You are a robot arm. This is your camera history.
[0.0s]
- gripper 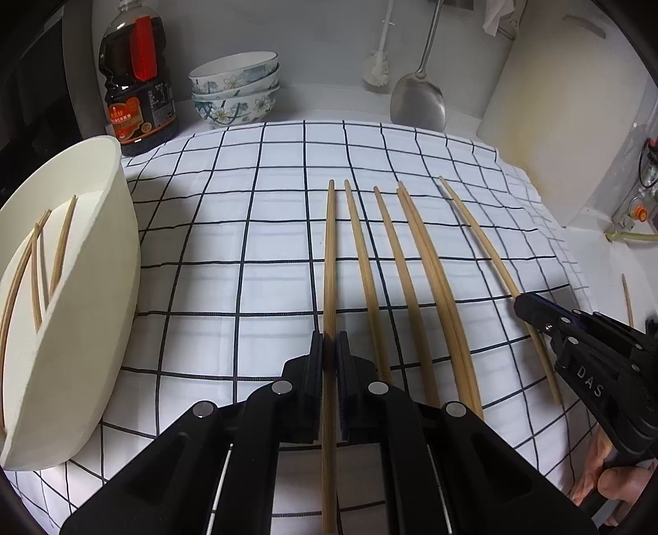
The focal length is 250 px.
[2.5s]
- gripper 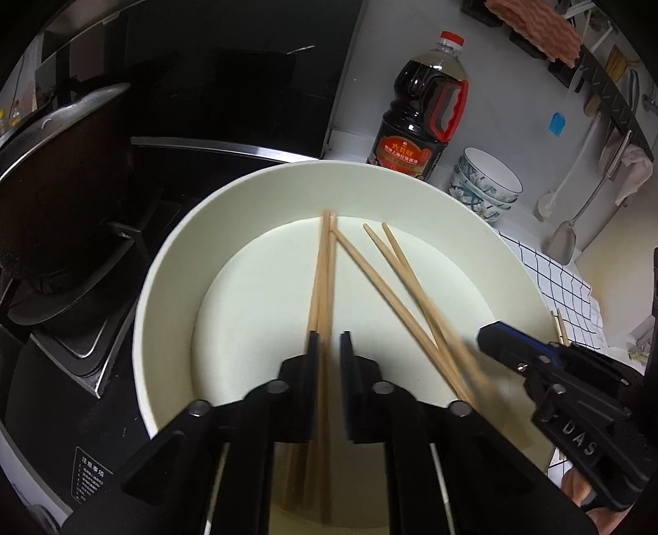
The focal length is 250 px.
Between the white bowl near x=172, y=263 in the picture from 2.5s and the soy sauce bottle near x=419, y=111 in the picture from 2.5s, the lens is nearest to the white bowl.
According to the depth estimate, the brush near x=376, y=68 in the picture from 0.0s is 0.289 meters from the camera.
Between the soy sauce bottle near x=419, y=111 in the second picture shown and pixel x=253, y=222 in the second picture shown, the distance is 0.252 meters.
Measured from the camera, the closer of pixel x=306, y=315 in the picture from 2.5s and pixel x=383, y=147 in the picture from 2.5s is pixel x=306, y=315 in the picture from 2.5s.
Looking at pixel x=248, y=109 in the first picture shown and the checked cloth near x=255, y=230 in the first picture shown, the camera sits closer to the checked cloth near x=255, y=230 in the first picture shown.
